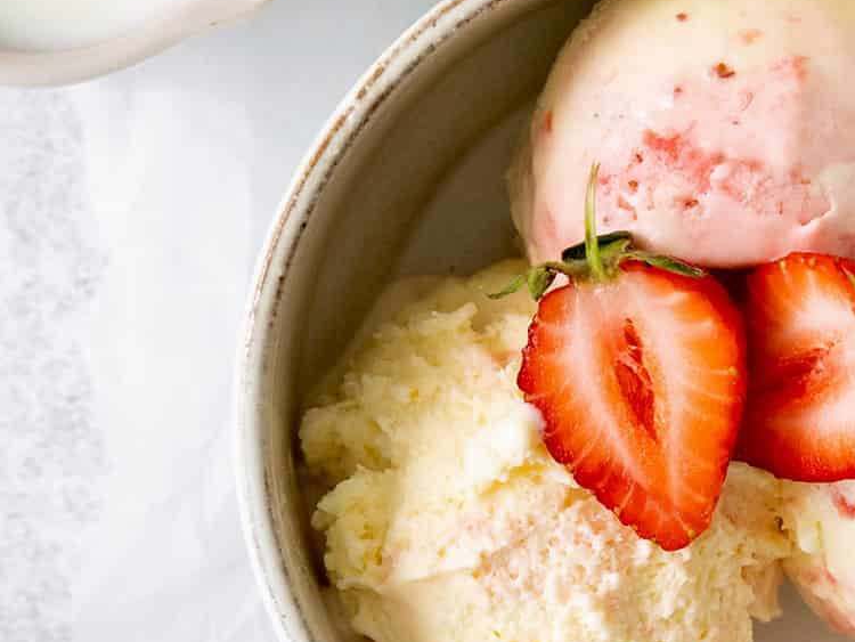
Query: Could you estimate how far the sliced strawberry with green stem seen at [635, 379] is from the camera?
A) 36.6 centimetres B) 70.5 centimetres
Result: A)
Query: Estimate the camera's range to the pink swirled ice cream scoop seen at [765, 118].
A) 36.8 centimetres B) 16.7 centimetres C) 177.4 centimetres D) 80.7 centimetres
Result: A)
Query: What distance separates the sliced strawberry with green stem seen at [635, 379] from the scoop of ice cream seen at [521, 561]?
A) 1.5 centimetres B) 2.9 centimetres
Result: B)
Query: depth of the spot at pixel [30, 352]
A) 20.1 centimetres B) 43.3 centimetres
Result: B)
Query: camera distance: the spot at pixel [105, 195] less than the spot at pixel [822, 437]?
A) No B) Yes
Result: A)
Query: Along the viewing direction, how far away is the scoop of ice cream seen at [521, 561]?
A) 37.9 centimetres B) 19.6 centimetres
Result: A)
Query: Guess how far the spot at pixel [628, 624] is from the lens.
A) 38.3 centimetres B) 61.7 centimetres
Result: A)
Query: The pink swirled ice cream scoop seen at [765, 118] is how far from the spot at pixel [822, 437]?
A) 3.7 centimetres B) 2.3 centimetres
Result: A)
